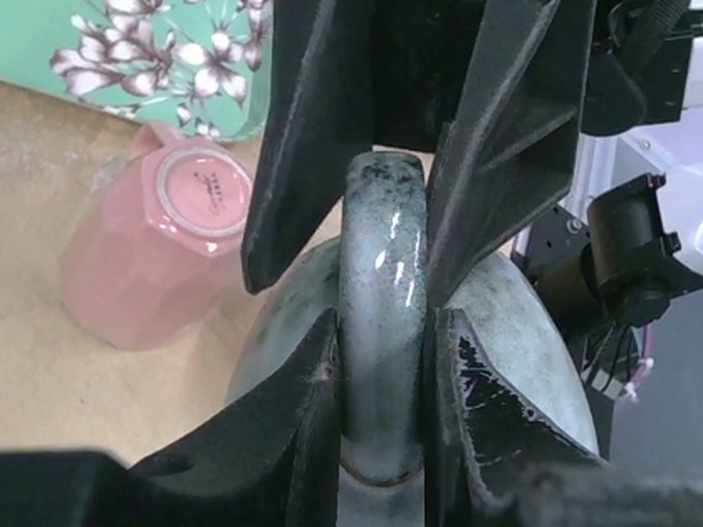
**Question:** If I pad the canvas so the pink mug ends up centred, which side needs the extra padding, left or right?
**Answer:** Left

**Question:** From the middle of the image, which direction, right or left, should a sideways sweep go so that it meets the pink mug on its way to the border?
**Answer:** Left

